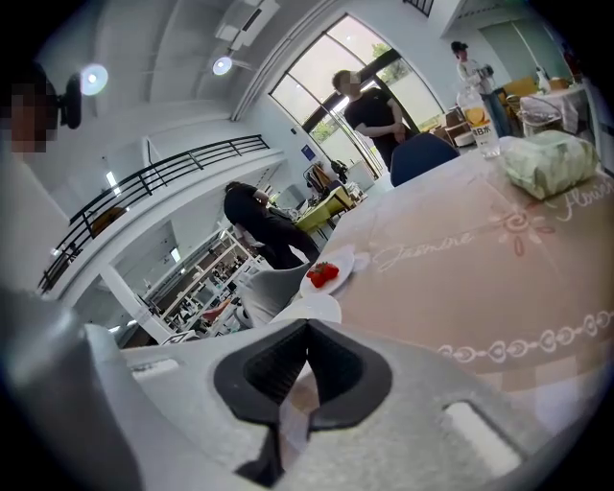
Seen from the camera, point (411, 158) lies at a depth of 0.65 m.
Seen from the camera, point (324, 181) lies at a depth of 3.78 m.
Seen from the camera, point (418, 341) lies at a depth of 0.11 m.
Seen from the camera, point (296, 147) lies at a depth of 3.85 m.
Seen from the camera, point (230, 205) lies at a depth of 1.51 m.
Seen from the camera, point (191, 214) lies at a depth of 2.66 m.
